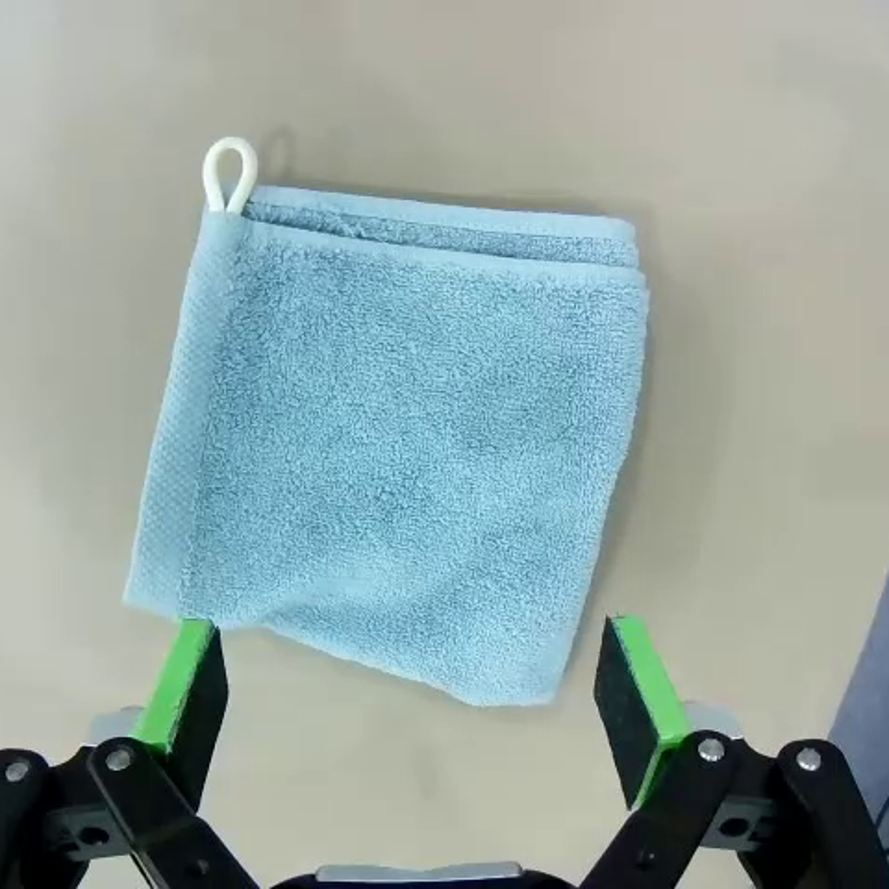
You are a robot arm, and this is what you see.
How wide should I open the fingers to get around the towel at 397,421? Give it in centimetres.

It measures about 16.5 cm.

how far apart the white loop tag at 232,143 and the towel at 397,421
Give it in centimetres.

Close to 12.7 cm.

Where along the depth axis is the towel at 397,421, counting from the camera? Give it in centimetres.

24.2 cm from the camera.

